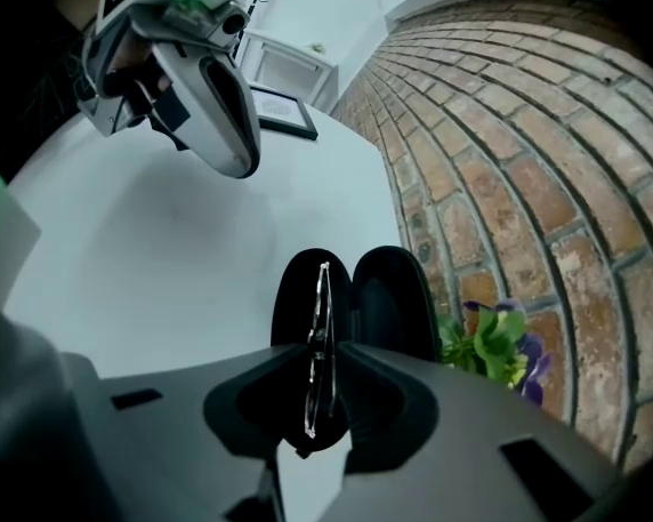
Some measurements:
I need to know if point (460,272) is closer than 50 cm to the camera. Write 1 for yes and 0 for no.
1
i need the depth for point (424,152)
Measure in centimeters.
The depth is 29.0 cm.
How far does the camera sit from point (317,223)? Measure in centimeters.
The depth is 20.7 cm.
